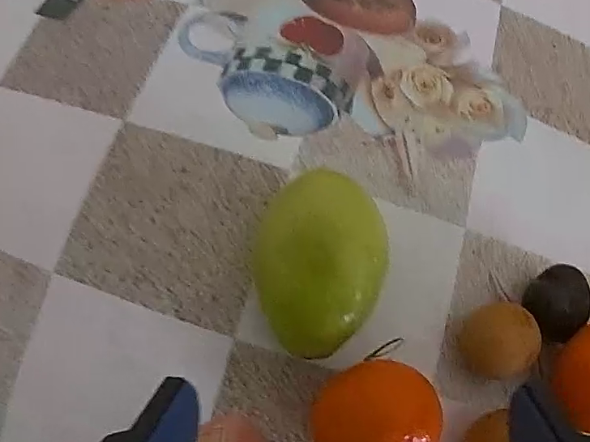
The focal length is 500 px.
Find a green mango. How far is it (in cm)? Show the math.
Position in the image: (321, 273)
Endpoints: (288, 353), (347, 175)
Span in pixels = √((347 − 288)² + (353 − 175)²) = 188 px
Real span ≈ 5.2 cm
Distance = focal length × real span ÷ span in pixels = 500 × 5.2 ÷ 188 = 13.8 cm
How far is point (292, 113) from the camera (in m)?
0.180
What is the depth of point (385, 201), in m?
0.176
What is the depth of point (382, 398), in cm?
12.4
